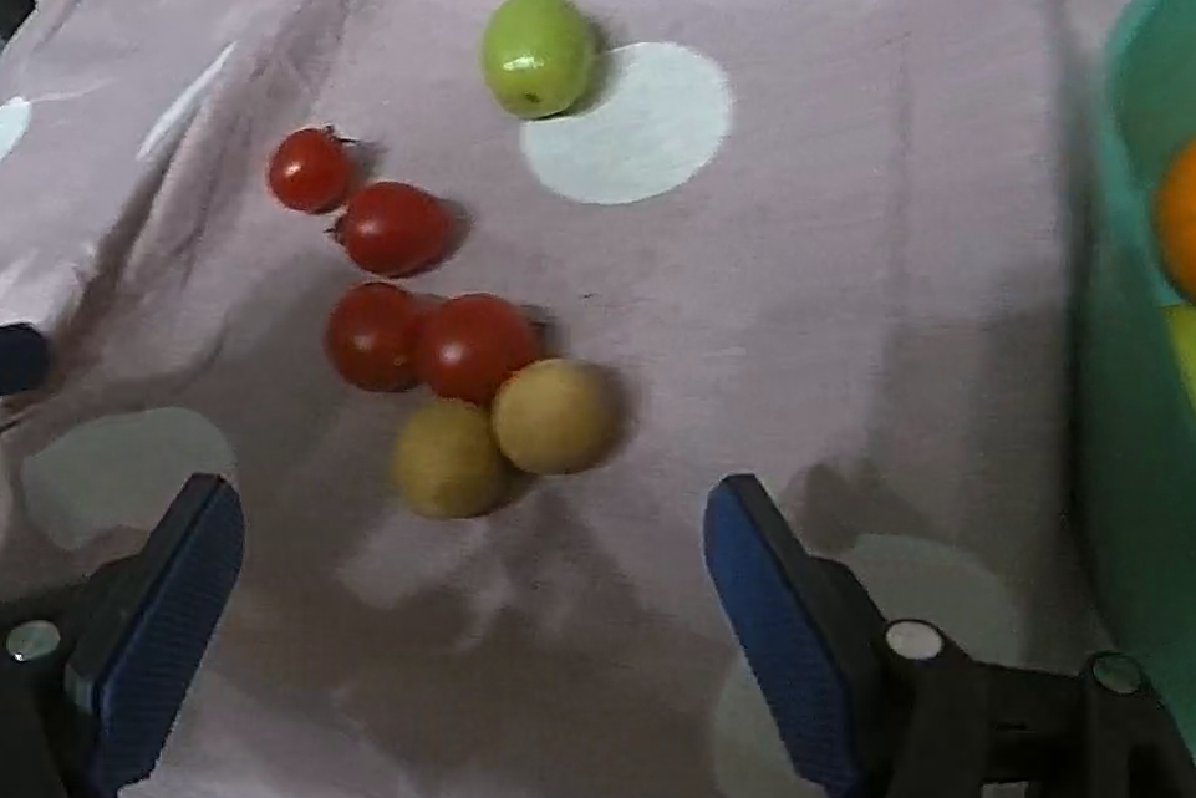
From the viewpoint of this photo, the small green fruit at (x=539, y=50) is 23.0 centimetres away.
The width of the small green fruit at (x=539, y=50) is 3.8 centimetres.
Measured point to point, the small green fruit at (x=539, y=50) and the small red tomato at (x=477, y=342) are 10.2 centimetres apart.
